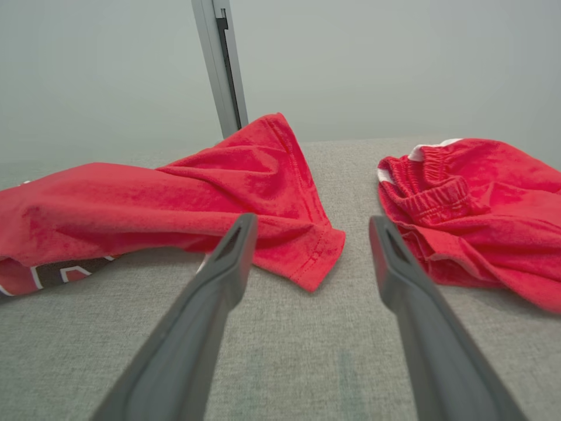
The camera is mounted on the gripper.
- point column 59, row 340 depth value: 178 millimetres
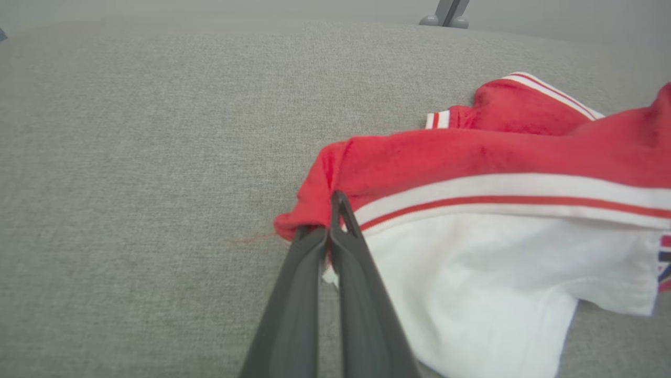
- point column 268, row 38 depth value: 240 millimetres
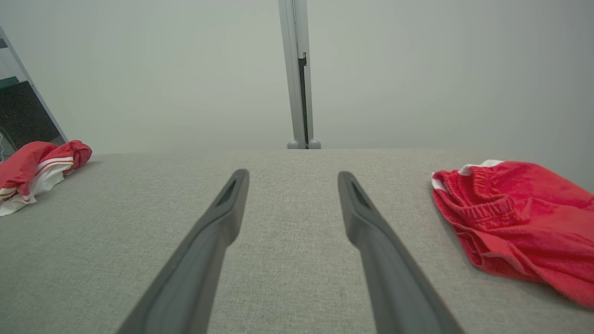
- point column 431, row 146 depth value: 668 millimetres
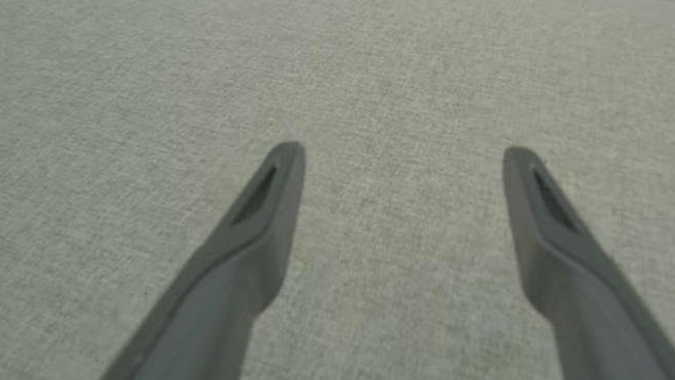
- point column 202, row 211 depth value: 171 millimetres
